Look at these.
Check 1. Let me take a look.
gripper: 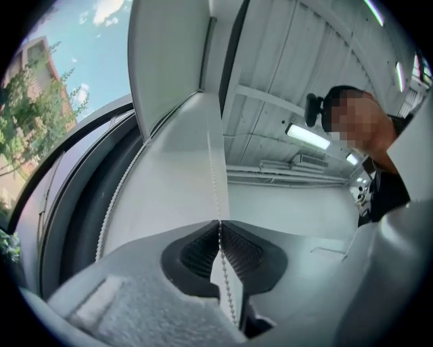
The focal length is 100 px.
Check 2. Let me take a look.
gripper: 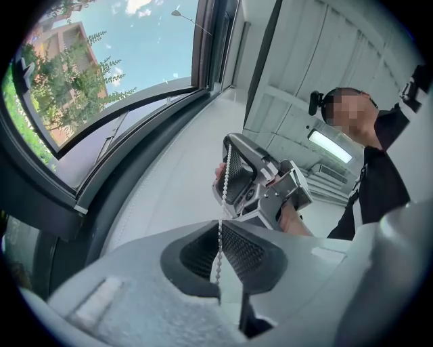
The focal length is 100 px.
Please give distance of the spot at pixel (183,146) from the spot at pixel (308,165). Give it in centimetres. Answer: The 3D distance between the spot at pixel (183,146) and the spot at pixel (308,165) comes to 251.1 centimetres.
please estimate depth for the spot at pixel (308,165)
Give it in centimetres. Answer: Seen from the camera, the spot at pixel (308,165) lies at a depth of 174.1 centimetres.
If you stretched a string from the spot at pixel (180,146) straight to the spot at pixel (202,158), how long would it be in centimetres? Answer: The segment joining the spot at pixel (180,146) and the spot at pixel (202,158) has a length of 9.0 centimetres.
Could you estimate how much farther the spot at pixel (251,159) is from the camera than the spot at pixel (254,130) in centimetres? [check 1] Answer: The distance from the camera to the spot at pixel (251,159) exceeds that to the spot at pixel (254,130) by 49.1 centimetres.
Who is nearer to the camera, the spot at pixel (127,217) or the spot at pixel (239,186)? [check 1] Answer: When the spot at pixel (127,217) and the spot at pixel (239,186) are compared by distance to the camera, the closer is the spot at pixel (127,217).
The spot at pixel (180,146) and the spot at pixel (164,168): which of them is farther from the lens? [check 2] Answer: Of the pair the spot at pixel (180,146) and the spot at pixel (164,168), the one farther out is the spot at pixel (180,146).
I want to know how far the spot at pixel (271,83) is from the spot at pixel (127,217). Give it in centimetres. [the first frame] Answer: The straight-line distance between the spot at pixel (271,83) and the spot at pixel (127,217) is 173.7 centimetres.
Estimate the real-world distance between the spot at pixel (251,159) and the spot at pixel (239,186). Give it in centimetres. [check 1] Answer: The estimated distance from the spot at pixel (239,186) to the spot at pixel (251,159) is 60.8 centimetres.
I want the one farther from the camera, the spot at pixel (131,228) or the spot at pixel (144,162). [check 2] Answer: Of the spot at pixel (131,228) and the spot at pixel (144,162), the one farther from the camera is the spot at pixel (144,162).
